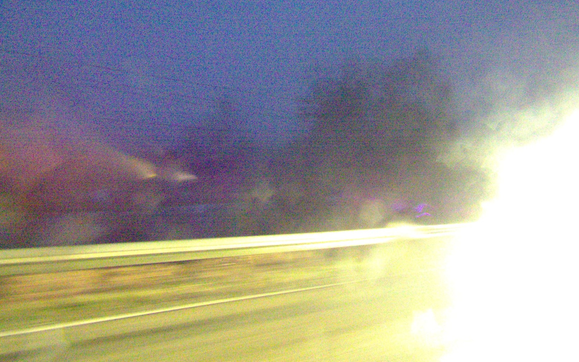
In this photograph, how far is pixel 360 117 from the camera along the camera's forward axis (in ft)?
103

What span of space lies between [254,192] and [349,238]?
18075 millimetres

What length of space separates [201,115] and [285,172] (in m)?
7.84

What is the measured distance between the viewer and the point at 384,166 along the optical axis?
37.5 m

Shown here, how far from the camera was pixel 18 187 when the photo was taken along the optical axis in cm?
2018

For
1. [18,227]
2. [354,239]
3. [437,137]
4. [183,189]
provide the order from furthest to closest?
[437,137], [183,189], [18,227], [354,239]

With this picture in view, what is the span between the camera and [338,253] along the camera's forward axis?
294 inches

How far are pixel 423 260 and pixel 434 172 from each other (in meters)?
29.3

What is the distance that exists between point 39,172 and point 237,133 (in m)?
11.4

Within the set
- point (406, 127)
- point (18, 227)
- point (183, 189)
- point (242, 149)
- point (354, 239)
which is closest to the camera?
point (354, 239)

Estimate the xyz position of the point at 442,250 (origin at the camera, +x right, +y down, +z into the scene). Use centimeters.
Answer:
(356, 155, 784)

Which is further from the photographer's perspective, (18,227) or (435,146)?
(435,146)

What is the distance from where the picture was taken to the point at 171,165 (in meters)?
26.5

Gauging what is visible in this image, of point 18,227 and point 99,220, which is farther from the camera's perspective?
point 99,220

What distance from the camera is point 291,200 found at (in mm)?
28018

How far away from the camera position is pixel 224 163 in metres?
23.7

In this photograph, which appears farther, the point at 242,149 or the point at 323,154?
the point at 323,154

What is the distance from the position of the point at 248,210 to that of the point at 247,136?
5.10m

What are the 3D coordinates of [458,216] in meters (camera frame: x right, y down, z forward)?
(4.41, 0.89, 8.77)

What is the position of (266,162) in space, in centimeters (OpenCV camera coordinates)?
(-160, -125, 2430)

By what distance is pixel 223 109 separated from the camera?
26.3 meters

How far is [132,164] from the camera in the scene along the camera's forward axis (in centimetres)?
2291

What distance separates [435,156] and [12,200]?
37166 millimetres
